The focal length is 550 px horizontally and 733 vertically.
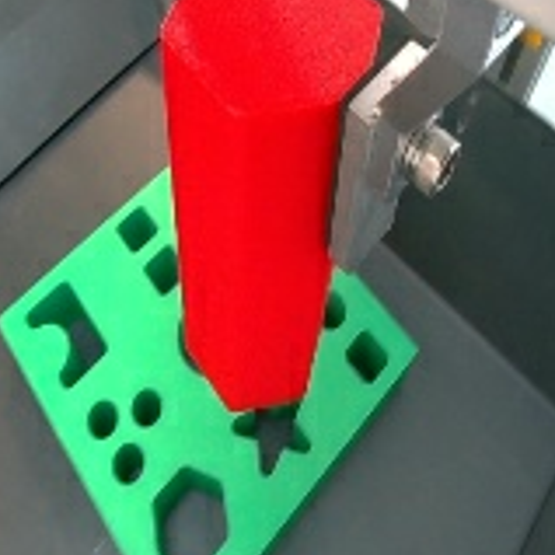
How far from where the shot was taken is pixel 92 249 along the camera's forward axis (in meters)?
0.435

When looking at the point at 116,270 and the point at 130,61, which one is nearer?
the point at 116,270

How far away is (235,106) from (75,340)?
0.384 meters

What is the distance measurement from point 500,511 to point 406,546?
0.255ft

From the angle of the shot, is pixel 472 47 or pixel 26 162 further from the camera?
pixel 26 162

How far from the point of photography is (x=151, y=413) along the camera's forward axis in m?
0.419

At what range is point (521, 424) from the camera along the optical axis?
1.488ft

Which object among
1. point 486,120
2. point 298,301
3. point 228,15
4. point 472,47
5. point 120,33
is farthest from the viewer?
point 120,33

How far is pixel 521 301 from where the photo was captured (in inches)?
17.45

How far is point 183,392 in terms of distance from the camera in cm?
39.6

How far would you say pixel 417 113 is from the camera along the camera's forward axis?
111 millimetres

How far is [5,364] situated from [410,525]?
1.118 feet

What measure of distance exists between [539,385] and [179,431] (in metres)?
0.298

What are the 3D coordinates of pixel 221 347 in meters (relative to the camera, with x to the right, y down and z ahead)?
(-0.018, 0.017, 0.174)

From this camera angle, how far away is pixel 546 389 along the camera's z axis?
461 millimetres

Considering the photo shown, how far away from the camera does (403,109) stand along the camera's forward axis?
112mm

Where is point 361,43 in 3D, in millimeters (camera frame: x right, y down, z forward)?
(19, -41, 127)

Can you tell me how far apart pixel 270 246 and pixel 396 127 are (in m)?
0.044

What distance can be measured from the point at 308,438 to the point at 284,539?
0.220ft

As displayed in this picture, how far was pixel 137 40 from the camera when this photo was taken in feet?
1.890

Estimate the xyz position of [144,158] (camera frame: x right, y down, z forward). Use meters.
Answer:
(-0.132, -0.088, 0.532)

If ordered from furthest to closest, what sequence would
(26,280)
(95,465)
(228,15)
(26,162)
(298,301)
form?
(26,162) → (26,280) → (95,465) → (298,301) → (228,15)

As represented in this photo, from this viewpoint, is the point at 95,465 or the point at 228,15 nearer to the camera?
the point at 228,15
